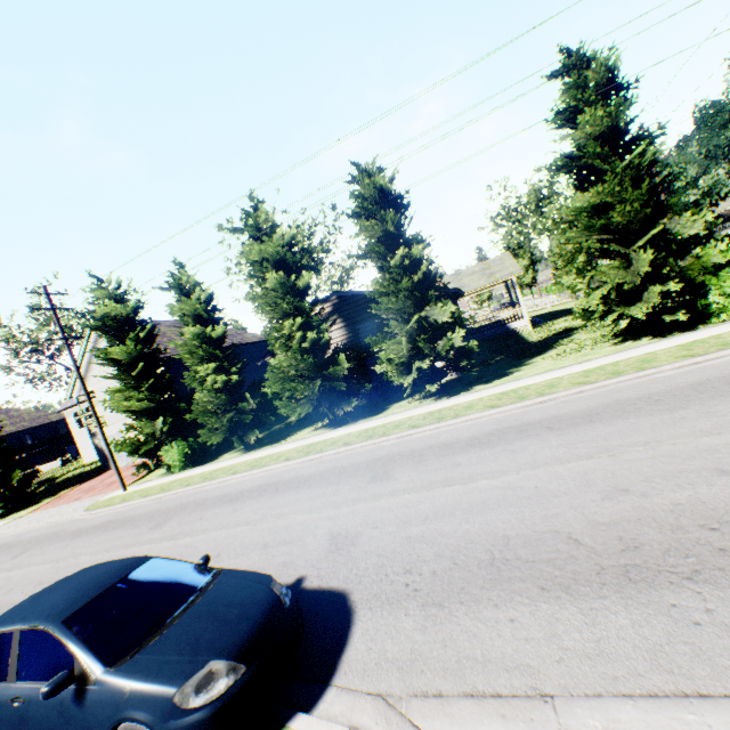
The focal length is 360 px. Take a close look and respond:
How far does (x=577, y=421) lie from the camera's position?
8.55 meters

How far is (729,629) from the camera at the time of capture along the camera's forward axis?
3123 mm

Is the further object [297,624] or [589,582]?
[297,624]

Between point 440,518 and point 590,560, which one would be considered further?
point 440,518

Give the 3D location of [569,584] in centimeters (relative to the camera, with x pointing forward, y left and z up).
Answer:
(415, -233, -250)

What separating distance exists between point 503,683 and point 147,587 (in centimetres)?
419

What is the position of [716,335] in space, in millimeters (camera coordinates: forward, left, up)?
(10867, -10477, 866)

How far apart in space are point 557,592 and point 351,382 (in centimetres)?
1397

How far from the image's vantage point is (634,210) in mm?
12312

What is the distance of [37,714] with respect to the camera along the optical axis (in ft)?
12.2

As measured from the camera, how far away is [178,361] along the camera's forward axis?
1128 inches

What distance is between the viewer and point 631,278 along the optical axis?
12797mm

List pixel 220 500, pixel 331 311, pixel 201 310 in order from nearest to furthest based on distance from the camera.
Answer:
pixel 220 500, pixel 201 310, pixel 331 311

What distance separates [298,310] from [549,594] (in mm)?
15343

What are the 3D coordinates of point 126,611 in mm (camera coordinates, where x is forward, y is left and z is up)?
(4211, 2757, -2849)

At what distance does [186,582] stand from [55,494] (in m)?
33.1

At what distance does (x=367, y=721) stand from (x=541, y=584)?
92.3 inches

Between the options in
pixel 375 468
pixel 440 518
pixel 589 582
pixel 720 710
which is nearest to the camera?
pixel 720 710

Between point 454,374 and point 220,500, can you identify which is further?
point 454,374

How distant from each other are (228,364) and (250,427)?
3.71 m

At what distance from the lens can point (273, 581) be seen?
4.77m

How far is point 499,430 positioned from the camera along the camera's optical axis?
976 centimetres

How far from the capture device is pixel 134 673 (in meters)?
3.52
